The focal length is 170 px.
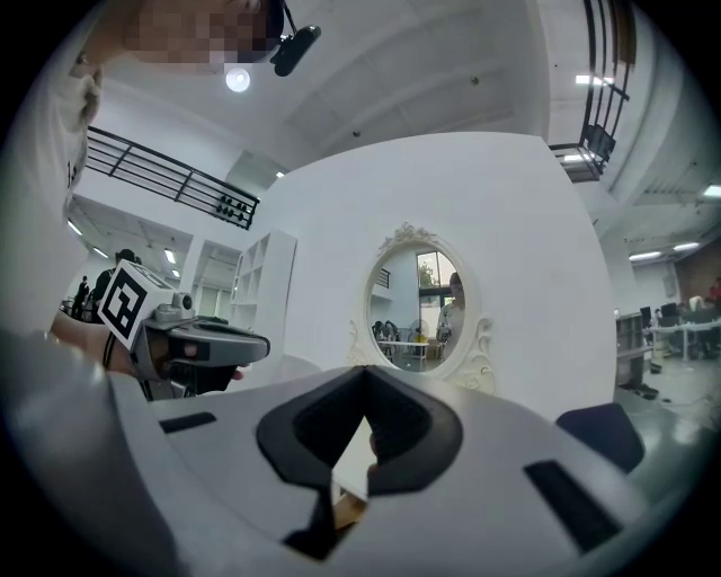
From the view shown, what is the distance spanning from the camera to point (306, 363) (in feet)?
3.277

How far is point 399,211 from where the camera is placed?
2.706 ft

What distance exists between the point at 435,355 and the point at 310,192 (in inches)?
68.48

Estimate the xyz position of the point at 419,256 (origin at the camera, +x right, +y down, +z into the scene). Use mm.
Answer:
(255, -130, 740)

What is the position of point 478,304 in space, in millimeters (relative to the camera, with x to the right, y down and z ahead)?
(407, 69, 535)

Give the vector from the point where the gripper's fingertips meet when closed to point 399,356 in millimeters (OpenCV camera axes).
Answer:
(165, 257, 593)

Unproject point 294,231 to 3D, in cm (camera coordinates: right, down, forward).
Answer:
(-65.1, -51.2, 152.1)

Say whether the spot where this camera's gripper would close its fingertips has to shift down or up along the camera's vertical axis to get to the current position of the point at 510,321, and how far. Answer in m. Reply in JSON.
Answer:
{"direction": "down", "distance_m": 0.069}

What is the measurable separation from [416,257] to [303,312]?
2.676 ft

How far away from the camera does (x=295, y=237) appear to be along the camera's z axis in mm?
1474

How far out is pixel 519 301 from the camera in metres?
0.454

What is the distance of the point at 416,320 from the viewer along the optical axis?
703mm

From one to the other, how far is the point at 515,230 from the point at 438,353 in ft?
1.822

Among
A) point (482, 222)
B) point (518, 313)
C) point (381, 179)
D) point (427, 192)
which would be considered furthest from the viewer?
point (381, 179)

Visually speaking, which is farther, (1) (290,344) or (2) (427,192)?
(1) (290,344)

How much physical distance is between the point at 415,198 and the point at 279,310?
1.217 meters

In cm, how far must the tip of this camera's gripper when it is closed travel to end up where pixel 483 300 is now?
60.3

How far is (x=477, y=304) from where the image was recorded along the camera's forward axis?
0.537 m

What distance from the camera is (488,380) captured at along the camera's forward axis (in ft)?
1.492

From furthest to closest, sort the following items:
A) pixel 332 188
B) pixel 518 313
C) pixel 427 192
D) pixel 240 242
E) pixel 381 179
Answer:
pixel 240 242, pixel 332 188, pixel 381 179, pixel 427 192, pixel 518 313

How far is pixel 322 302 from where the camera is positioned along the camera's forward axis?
102.2 centimetres

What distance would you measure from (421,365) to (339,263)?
0.701m

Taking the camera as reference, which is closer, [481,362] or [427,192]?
[481,362]

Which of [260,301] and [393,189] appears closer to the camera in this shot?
[393,189]

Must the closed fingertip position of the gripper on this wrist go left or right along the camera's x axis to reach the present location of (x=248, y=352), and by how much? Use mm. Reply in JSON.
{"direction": "left", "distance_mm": 110}

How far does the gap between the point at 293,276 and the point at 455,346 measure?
1.218m

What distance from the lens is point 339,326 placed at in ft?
2.933
